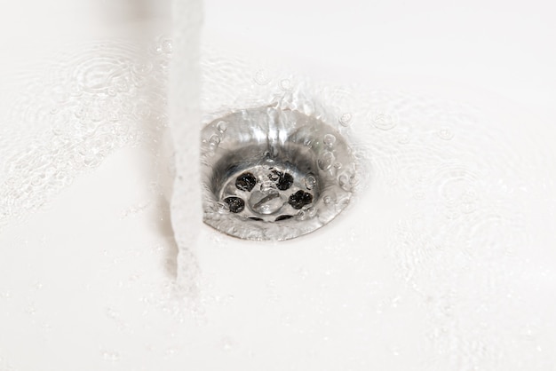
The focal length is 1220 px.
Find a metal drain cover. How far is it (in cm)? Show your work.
Position in the image: (274, 174)
Edge pixels: (202, 174), (353, 174)
Span in the image = 353 − 202 = 151 px
Actual span ≈ 5.9 cm
Distance = focal length × actual span / span in the image = 1220 × 5.9 / 151 = 47.7 cm
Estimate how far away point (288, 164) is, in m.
0.481
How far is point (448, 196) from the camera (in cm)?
46.0
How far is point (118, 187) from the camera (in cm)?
46.4
